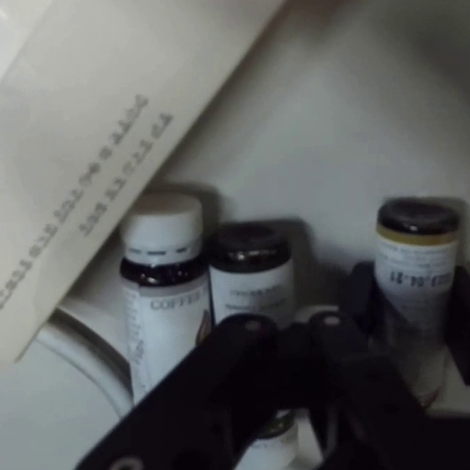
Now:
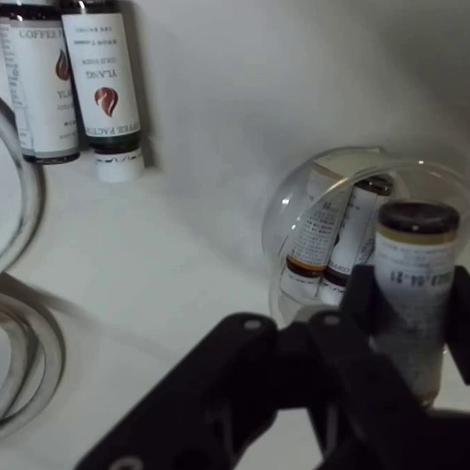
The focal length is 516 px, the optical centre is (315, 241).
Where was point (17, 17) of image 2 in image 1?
[150, 281]
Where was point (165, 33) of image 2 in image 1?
[341, 258]
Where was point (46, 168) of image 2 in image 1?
hidden
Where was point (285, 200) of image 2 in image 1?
out of view
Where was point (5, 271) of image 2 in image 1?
out of view
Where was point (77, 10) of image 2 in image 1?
[232, 263]
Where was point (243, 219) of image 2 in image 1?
hidden
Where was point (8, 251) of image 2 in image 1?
out of view
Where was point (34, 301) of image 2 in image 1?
out of view
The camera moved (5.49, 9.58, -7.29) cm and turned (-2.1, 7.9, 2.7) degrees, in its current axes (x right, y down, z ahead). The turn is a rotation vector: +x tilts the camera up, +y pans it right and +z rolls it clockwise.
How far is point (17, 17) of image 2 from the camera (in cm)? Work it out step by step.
In image 1: (150, 281)
Lens distortion: small
Corrected for the turn = (150, 281) rotated by (2.1, -7.9, -2.7) degrees = (70, 274)
Parallax in y = 274 - 17 = 257 px
Pixels from centre = 274 - 241 = 33 px
Depth = (focal length · move down - pixels from centre · move ahead) / parallax = (516 · 9.58 - 33 · (-7.29)) / 257 = (4943.28 - (-240.57)) / 257 = 5183.85 / 257 = 20.2 cm
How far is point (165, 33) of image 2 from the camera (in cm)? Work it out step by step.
In image 1: (341, 258)
Lens distortion: small
Corrected for the turn = (341, 258) rotated by (2.1, -7.9, -2.7) degrees = (270, 240)
Parallax in y = 240 - 33 = 207 px
Pixels from centre = 240 - 241 = -1 px
Depth = (focal length · move down - pixels from centre · move ahead) / parallax = (516 · 9.58 - (-1) · (-7.29)) / 207 = (4943.28 - 7.29) / 207 = 4935.99 / 207 = 23.8 cm
